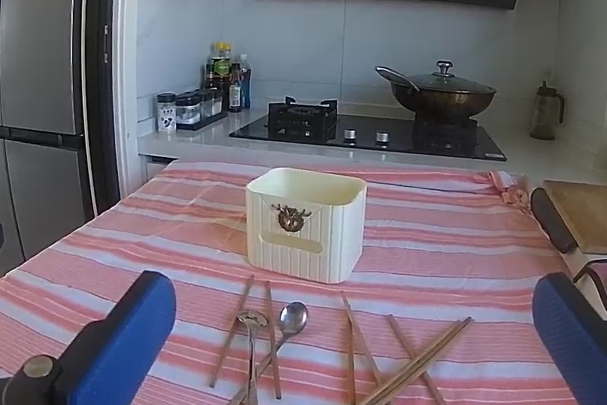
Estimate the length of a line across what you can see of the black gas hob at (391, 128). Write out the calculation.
Real size ≈ 69.4 cm
Edge pixels: (264, 117), (490, 137)
Size in the image = √((490 − 264)² + (137 − 117)²) = 227 px
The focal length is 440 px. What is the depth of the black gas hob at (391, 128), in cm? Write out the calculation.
Depth = focal length × real size ÷ size in the image = 440 × 69.4 ÷ 227 = 134.5 cm
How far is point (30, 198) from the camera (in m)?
1.174
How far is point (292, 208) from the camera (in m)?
0.587
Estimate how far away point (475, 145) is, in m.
1.208
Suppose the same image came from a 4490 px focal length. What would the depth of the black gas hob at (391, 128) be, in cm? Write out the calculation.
Depth = focal length × real size ÷ size in the image = 4490 × 69.4 ÷ 227 = 1372.7 cm
